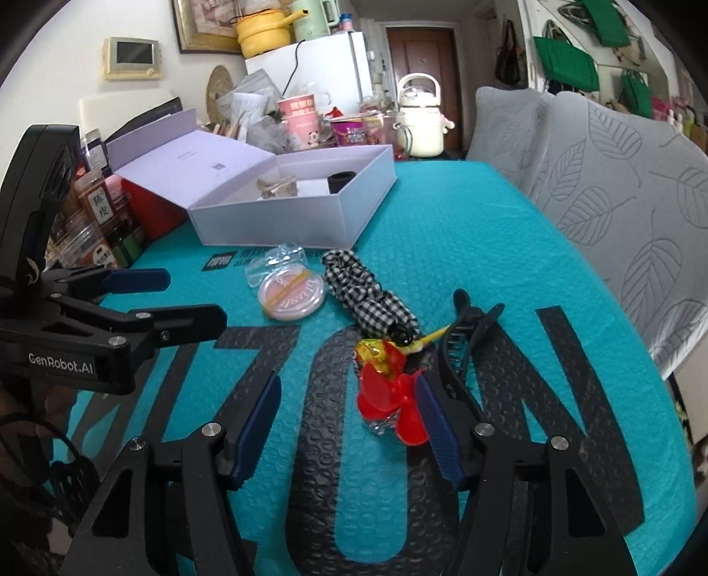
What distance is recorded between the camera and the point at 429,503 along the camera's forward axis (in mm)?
97

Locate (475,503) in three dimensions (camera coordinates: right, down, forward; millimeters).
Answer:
(30, 47, 46)

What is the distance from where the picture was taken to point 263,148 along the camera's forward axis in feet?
1.58

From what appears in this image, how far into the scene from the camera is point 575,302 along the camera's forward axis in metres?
0.16

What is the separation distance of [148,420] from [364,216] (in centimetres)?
28.1

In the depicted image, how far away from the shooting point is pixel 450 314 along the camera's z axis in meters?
0.18

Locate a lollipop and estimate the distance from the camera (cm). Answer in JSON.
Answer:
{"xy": [390, 377], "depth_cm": 13.0}

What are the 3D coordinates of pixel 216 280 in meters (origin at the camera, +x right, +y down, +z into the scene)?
(-0.139, -0.023, 0.262)

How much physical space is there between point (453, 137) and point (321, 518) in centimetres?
406.7

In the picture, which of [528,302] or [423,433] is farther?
[528,302]

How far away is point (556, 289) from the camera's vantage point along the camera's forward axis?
174mm

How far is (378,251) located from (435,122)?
1.356 feet

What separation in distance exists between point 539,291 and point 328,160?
381 millimetres

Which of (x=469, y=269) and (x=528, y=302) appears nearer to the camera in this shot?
(x=528, y=302)

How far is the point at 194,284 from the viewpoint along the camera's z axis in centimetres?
26.5

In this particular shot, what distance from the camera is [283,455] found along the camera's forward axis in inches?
4.95

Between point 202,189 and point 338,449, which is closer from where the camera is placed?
point 338,449

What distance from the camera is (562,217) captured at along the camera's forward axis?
0.32 meters
